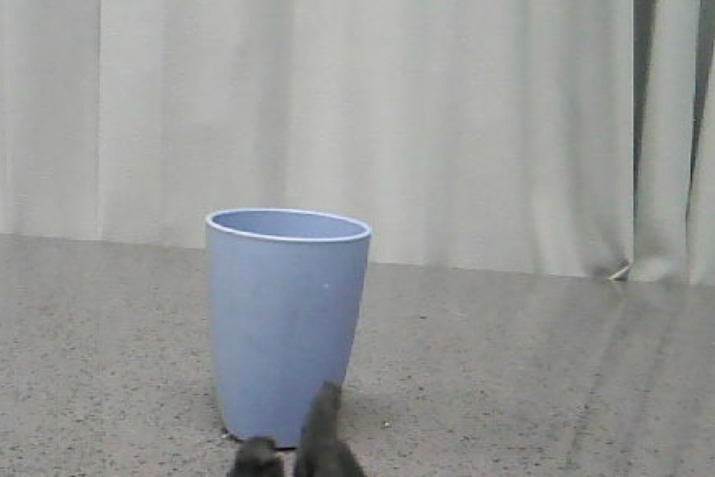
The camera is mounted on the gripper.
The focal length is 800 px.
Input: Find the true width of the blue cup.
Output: 2.6 inches
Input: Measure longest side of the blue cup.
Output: 4.8 inches
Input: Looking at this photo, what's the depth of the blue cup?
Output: 13.5 inches
